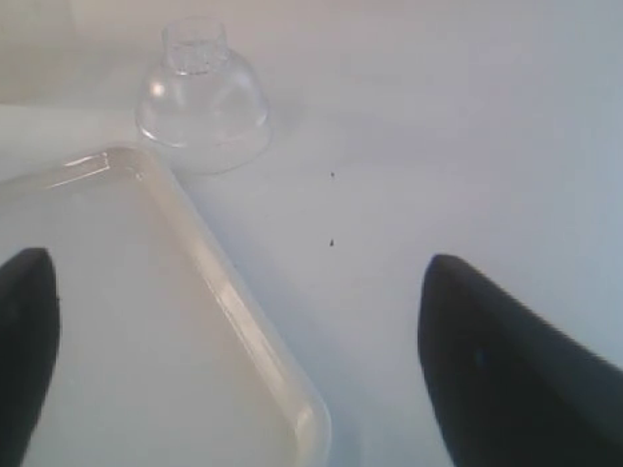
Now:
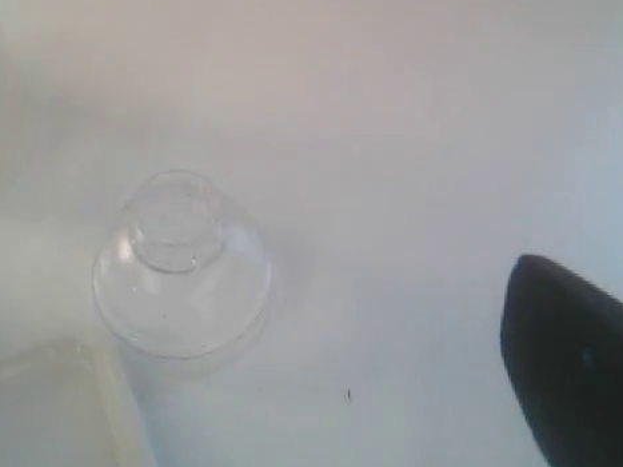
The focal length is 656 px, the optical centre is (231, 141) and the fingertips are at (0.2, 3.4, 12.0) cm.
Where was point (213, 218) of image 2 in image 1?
[221, 32]
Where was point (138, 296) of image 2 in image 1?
[169, 118]
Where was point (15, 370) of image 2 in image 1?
[78, 160]
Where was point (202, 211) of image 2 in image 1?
[212, 29]
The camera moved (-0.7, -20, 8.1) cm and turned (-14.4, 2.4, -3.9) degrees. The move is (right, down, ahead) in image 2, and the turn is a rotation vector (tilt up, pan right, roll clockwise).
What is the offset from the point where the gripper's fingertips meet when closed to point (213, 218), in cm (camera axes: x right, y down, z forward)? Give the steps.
Same point in image 1: (221, 32)
Lens distortion: small
Without the rotation = (221, 32) rotated by (14.4, -2.4, 3.9) degrees = (205, -150)
Disparity in y = -150 - 218 = -368 px
Pixels from centre = -150 - 141 = -291 px
Depth = (focal length * move down - pixels from centre * move ahead) / disparity = (656 * (-20) - (-291) * 8.1) / (-368) = (-13120 - (-2357.1)) / (-368) = -10762.9 / (-368) = 29.2 cm
Right of the camera = (x - centre x) * depth / focal length = (213 - 231) * 29.2 / 656 = -0.8 cm
Down from the camera = (y - centre y) * depth / focal length = (218 - 141) * 29.2 / 656 = 3.4 cm
Offset = (right, down, depth) - fingertips = (-0.8, 3.4, 29.2) - (0.2, 3.4, 12.0) = (-1.0, 0.0, 17.2) cm
Between the fingers? no
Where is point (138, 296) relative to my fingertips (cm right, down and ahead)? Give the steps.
Same point in image 1: (169, 118)
Lens distortion: small
Without the rotation = (169, 118) rotated by (14.4, -2.4, 3.9) degrees = (145, -58)
Disparity in y = -58 - 296 = -354 px
Pixels from centre = -58 - 141 = -199 px
Depth = (focal length * move down - pixels from centre * move ahead) / disparity = (656 * (-20) - (-199) * 8.1) / (-354) = (-13120 - (-1611.9)) / (-354) = -11508.1 / (-354) = 32.5 cm
Right of the camera = (x - centre x) * depth / focal length = (138 - 231) * 32.5 / 656 = -4.6 cm
Down from the camera = (y - centre y) * depth / focal length = (296 - 141) * 32.5 / 656 = 7.7 cm
Offset = (right, down, depth) - fingertips = (-4.6, 7.7, 32.5) - (0.2, 3.4, 12.0) = (-4.8, 4.3, 20.5) cm
Between the fingers? no
